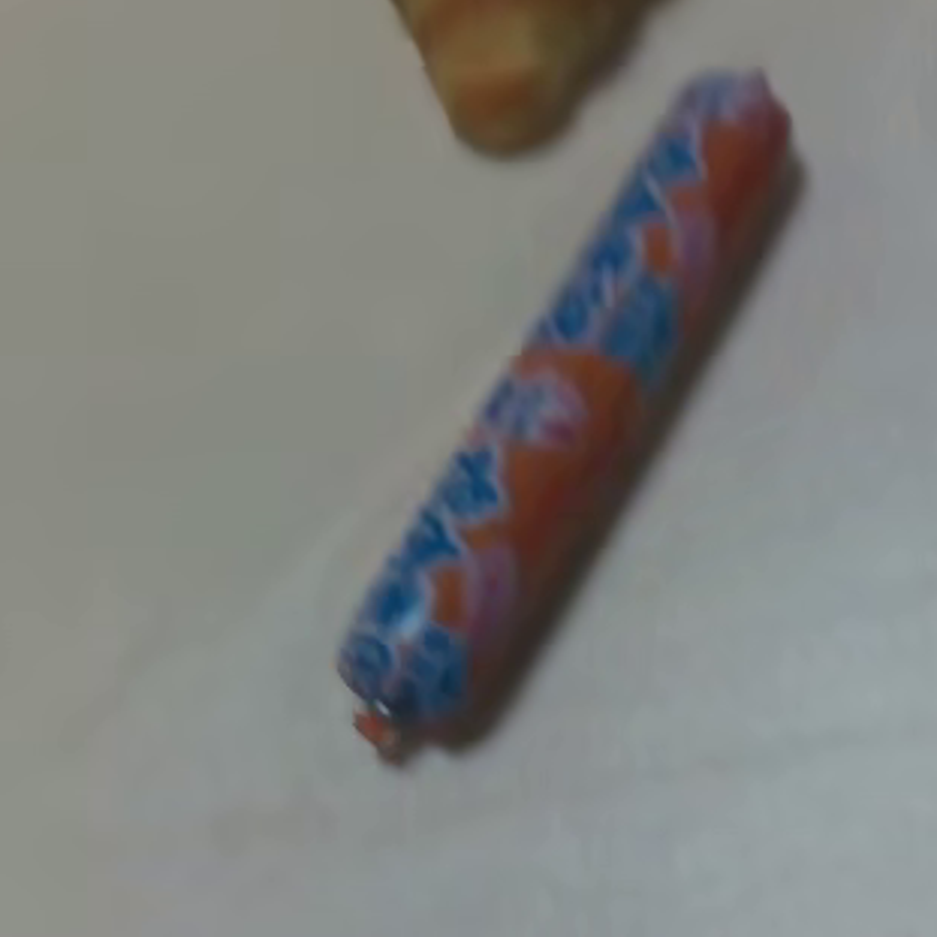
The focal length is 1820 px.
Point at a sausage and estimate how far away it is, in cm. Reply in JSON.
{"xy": [489, 546], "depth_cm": 35.3}
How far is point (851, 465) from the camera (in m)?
0.396
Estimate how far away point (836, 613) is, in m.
0.381
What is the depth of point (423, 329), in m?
0.405
